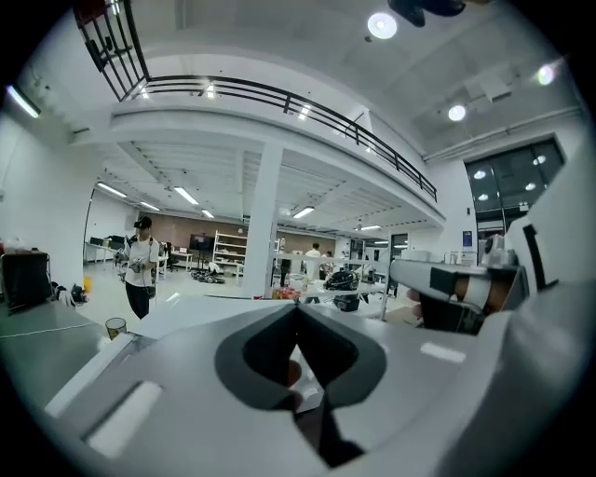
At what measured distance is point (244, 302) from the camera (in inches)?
17.24

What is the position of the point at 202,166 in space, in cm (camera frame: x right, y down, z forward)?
(-169.7, -130.7, 211.0)

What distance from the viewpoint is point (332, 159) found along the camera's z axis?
1.55 meters

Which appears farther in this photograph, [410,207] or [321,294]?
[410,207]

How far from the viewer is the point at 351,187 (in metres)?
2.24

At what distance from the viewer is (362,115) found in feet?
9.04

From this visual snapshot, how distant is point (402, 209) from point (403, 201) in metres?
1.30

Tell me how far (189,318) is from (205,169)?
9.370 feet

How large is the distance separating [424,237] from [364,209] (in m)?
2.53

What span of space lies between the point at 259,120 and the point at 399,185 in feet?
7.77

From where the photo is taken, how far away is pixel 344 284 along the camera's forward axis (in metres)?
1.70

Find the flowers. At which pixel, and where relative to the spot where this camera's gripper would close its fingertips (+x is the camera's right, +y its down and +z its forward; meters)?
[287, 293], offset (-0.065, 0.300, 0.743)

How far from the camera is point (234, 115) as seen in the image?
1144 millimetres

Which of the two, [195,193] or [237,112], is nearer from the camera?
[237,112]

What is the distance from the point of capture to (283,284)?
58.53 inches

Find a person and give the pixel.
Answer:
[141, 265]

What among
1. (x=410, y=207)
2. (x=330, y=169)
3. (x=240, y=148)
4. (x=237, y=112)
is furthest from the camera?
(x=410, y=207)

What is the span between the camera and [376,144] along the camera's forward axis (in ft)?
7.33

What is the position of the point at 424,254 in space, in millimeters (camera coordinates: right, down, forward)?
(3857, 501, 3367)

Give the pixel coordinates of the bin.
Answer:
(116,327)
